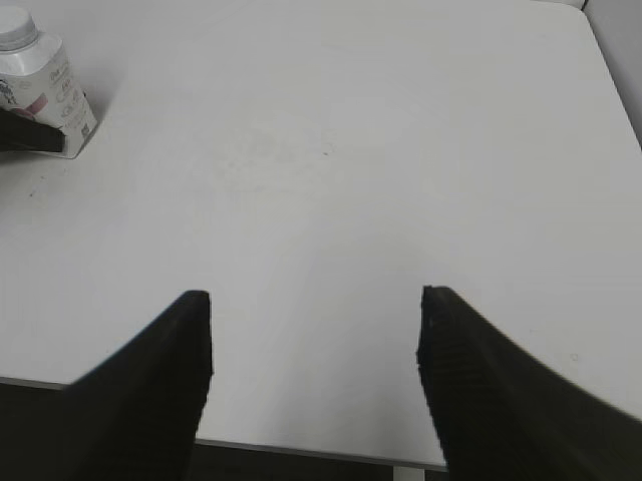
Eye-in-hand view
How much more must the gripper move forward for its fingers to be level with the bottle?
Options: 31.0 centimeters | 64.7 centimeters

31.0 centimeters

how much do we translate the arm in the plane perpendicular to the gripper's axis to target the bottle
Options: 21.1 centimeters left, 0.5 centimeters up | 21.1 centimeters right, 0.5 centimeters up

21.1 centimeters left, 0.5 centimeters up

